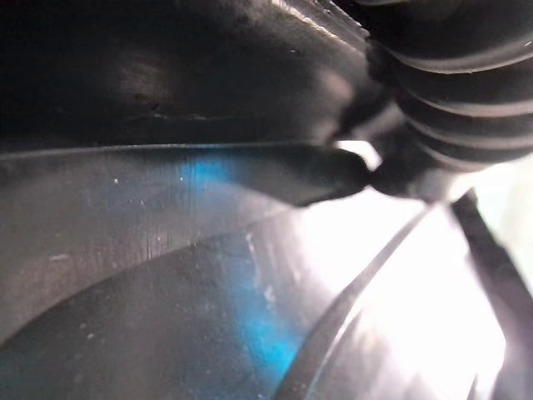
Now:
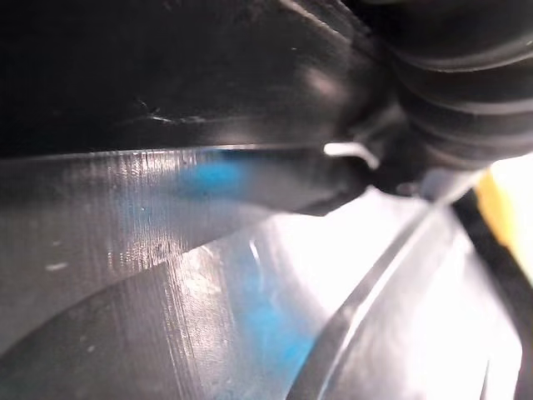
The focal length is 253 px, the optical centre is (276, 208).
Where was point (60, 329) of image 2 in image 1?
on the gripper
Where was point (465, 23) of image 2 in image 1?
on the gripper
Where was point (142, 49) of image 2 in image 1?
on the gripper
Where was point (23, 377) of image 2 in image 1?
on the gripper
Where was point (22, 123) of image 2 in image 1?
on the gripper
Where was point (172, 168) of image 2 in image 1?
moved
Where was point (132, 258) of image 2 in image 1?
moved
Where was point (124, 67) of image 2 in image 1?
on the gripper
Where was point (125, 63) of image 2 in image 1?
on the gripper
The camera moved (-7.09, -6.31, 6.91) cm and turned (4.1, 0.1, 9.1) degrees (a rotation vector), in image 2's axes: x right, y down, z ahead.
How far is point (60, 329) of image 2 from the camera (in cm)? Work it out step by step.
Same point in image 1: it moves with the camera, so can't triangulate
Depth by eye ≈ 5.5 cm
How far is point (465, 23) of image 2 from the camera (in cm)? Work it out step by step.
Same point in image 1: it moves with the camera, so can't triangulate
Depth by eye ≈ 5.2 cm
